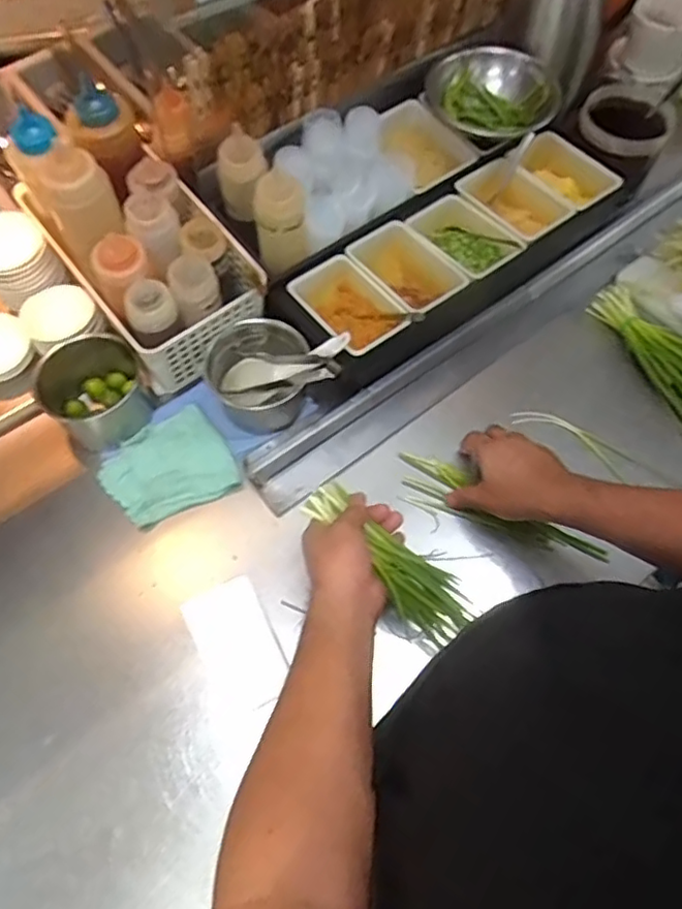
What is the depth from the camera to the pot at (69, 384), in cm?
75.1
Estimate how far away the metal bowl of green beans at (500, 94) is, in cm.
85.6
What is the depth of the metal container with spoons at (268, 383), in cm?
75.2
